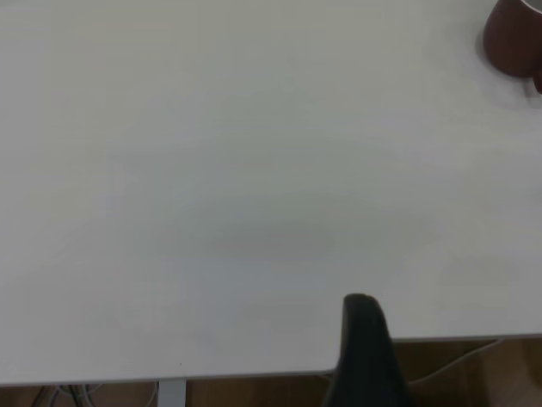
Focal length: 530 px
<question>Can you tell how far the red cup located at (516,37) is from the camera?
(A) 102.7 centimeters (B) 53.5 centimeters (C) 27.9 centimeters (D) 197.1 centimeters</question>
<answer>(B)</answer>
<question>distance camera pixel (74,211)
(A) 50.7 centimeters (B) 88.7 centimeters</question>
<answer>(A)</answer>
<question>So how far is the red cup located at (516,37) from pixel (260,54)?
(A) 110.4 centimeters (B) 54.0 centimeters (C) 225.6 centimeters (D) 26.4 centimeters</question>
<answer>(D)</answer>
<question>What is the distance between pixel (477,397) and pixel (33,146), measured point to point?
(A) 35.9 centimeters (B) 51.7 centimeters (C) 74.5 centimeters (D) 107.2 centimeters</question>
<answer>(D)</answer>
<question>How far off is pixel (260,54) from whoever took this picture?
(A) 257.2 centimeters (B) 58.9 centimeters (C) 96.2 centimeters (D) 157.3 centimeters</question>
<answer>(B)</answer>
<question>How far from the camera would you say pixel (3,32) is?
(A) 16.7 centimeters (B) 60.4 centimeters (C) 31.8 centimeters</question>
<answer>(B)</answer>
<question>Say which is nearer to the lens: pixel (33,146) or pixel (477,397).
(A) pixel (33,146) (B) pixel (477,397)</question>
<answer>(A)</answer>
